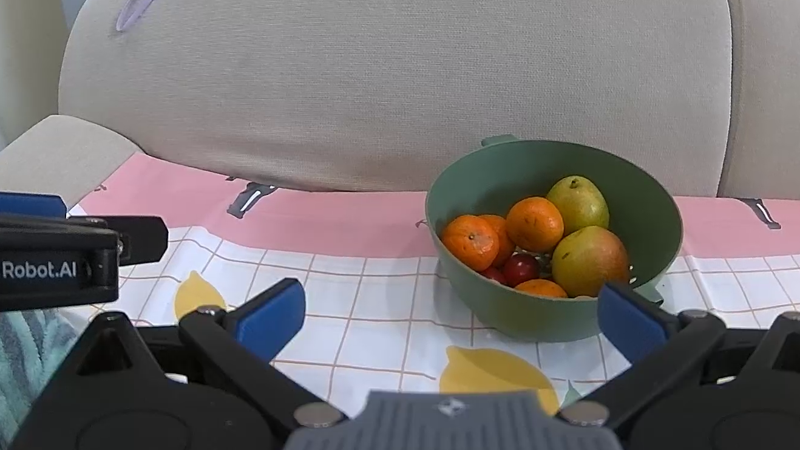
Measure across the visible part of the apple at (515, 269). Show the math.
True span ≈ 3.0 cm
Opposite edges: (503, 275), (537, 261)
Span in the image = √((537 − 503)² + (275 − 261)²) = 37 px
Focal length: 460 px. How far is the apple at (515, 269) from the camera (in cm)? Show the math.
Distance = focal length × true span / span in the image = 460 × 3.0 / 37 = 37.3 cm
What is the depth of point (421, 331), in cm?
33.0
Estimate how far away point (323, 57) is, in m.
0.465
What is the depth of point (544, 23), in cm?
44.4
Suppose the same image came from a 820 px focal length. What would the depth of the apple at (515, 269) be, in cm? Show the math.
Distance = focal length × true span / span in the image = 820 × 3.0 / 37 = 66.5 cm
